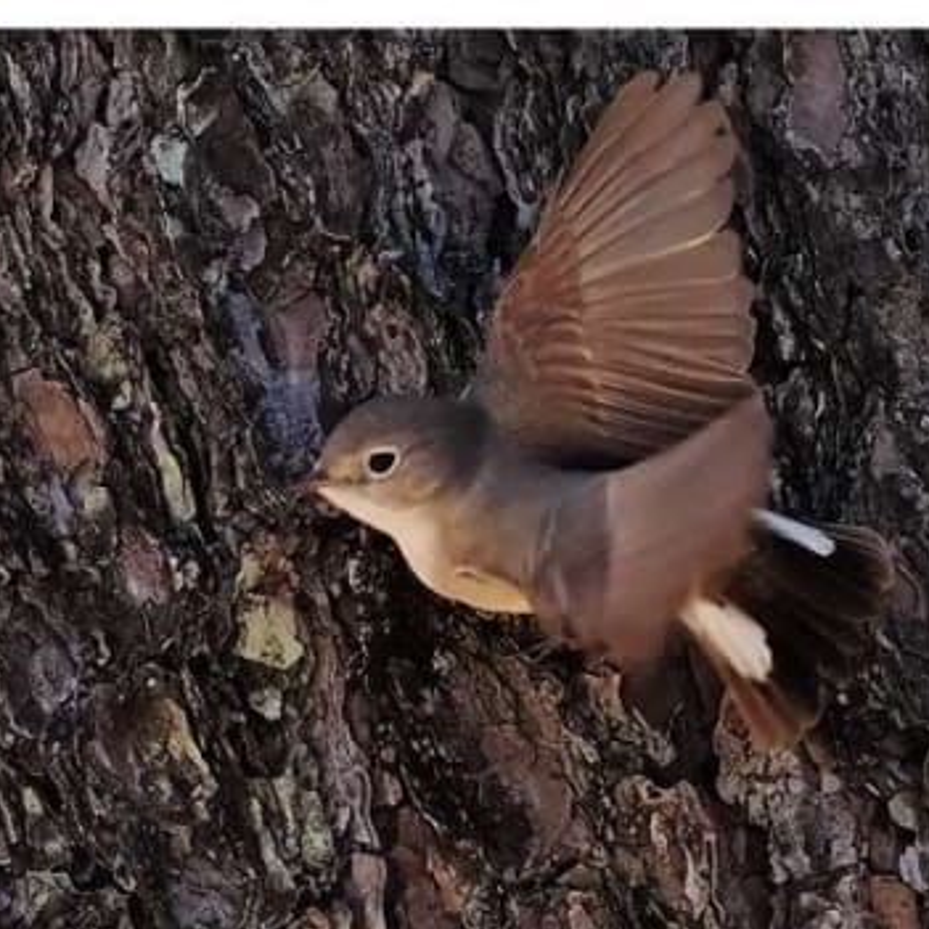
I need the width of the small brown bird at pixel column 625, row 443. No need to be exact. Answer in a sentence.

The small brown bird at pixel column 625, row 443 is roughly 11 cm across.

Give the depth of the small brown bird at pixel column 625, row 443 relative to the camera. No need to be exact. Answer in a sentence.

Looking through the camera, the small brown bird at pixel column 625, row 443 is about 64 cm away.

